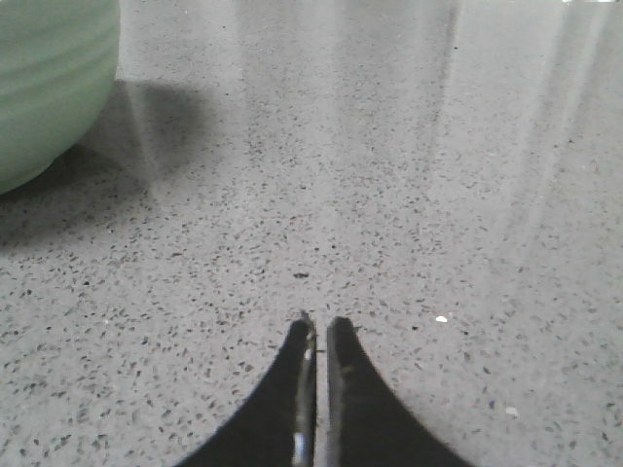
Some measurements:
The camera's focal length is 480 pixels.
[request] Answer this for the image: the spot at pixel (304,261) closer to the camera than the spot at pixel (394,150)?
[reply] yes
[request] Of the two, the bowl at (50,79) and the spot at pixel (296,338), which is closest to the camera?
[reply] the spot at pixel (296,338)
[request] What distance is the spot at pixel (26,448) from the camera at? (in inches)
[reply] 5.2in
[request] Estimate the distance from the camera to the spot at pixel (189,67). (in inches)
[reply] 15.3in
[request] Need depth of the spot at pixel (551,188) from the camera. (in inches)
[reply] 9.4in
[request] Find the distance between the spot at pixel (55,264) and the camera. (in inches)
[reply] 7.7in
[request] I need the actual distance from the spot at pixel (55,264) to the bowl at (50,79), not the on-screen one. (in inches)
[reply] 2.9in
